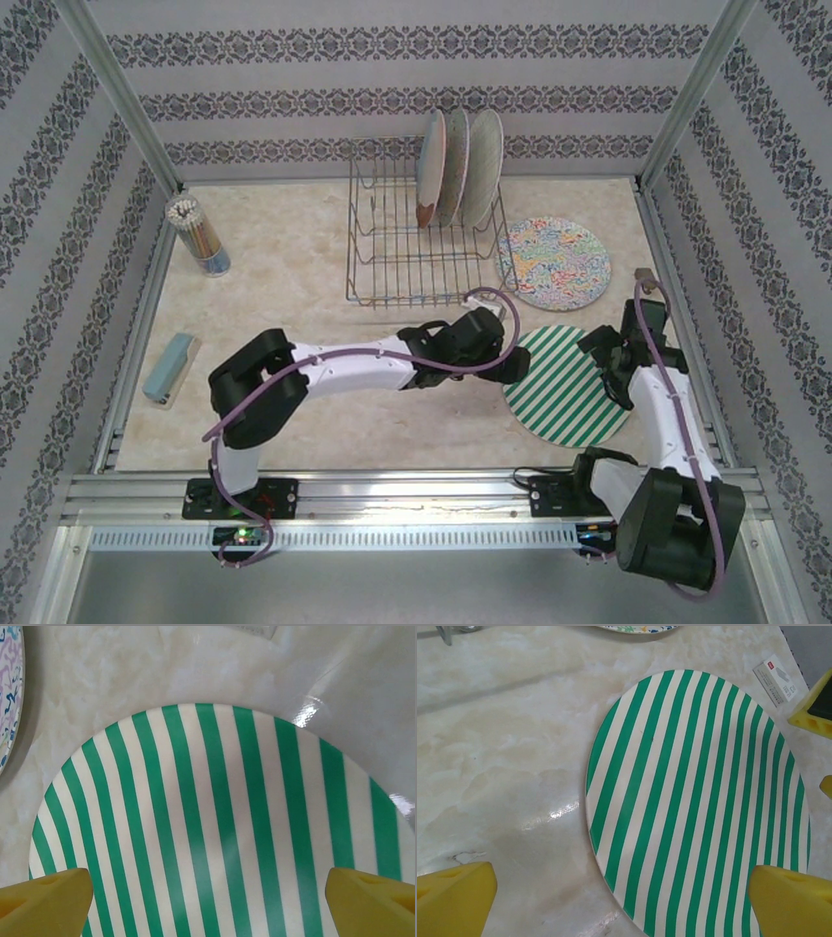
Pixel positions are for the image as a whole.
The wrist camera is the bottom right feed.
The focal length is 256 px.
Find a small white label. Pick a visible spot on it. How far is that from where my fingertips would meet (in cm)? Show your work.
Where the fingertips would meet: pixel (622, 876), depth ≈ 9.4 cm
Small white label: pixel (777, 680), depth ≈ 29.4 cm
Ahead = object depth - fingertip depth = 29.4 - 9.4 = 20.0 cm
Right of the fingertips ≈ 18.2 cm
Down from the fingertips ≈ -15.4 cm
Total distance = sqrt(ahead^2 + right^2 + down^2) = sqrt(20.0^2 + 18.2^2 + (-15.4)^2) = 31.1 cm
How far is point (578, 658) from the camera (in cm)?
20.0
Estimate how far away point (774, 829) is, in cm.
25.8
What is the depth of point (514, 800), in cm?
16.1
